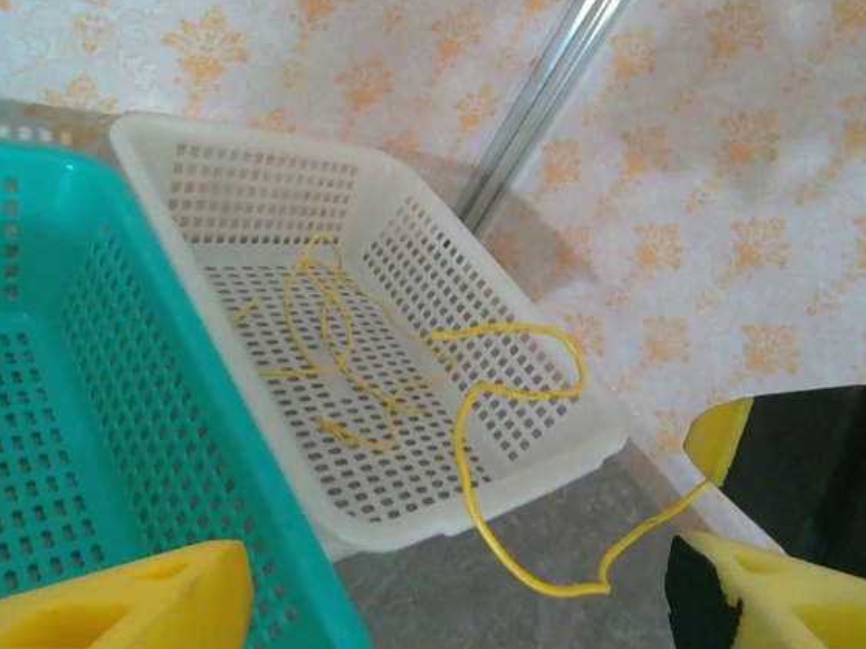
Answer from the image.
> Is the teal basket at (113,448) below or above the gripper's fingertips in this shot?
Above.
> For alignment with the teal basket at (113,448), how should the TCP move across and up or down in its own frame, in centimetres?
Left by 18.7 cm and down by 12.3 cm.
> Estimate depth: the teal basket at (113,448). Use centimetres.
32.9 cm.
